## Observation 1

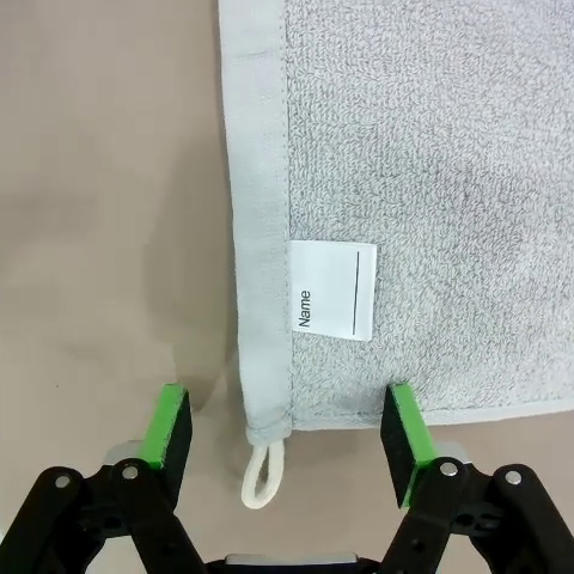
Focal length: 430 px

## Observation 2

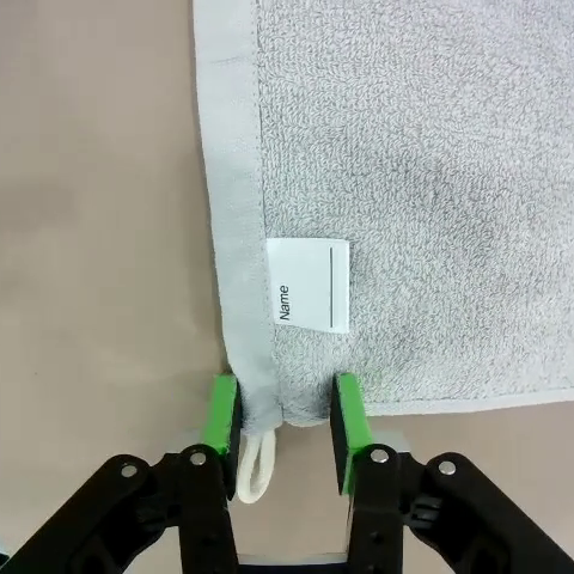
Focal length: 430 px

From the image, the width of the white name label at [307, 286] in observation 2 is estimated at 2.6 cm.
